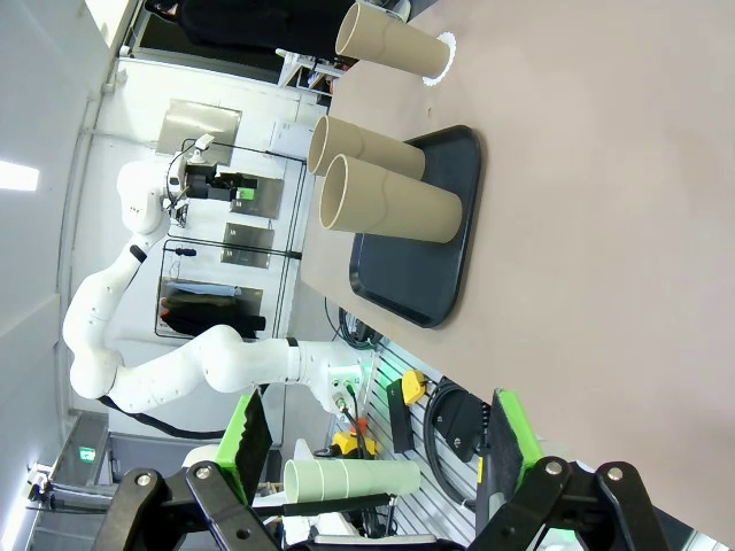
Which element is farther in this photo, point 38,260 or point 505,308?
point 38,260

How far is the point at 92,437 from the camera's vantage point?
3.66 m

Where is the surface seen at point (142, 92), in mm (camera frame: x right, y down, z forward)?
(-2336, -2008, 3513)

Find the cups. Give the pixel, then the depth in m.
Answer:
(391, 201), 0.447 m

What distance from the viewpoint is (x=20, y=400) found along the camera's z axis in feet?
7.86

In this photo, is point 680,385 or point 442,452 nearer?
point 680,385

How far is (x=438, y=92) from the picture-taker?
22.94 inches

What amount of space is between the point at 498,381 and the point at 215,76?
4.47 meters

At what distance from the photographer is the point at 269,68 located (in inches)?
157.85

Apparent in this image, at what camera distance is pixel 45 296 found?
2.91 m

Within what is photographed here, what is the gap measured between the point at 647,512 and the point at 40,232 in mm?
3793

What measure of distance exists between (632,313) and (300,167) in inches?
170.28

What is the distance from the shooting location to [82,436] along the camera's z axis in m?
3.61

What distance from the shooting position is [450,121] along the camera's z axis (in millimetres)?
544

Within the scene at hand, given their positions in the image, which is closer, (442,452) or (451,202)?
(451,202)

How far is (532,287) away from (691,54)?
0.27 metres

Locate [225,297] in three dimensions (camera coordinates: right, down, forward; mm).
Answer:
(-1481, 106, 4106)

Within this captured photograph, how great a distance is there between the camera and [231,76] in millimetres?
3855
